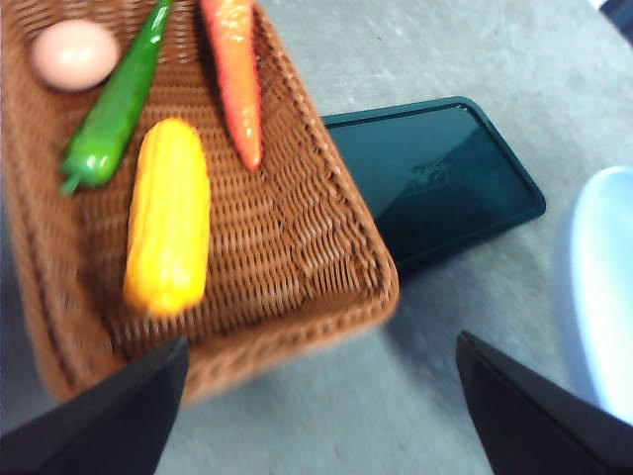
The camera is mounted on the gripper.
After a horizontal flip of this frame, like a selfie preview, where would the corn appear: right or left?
right
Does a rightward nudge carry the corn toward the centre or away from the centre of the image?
toward the centre
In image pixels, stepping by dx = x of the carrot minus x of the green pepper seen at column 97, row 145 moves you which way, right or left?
right
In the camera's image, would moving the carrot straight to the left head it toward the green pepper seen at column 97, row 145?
yes
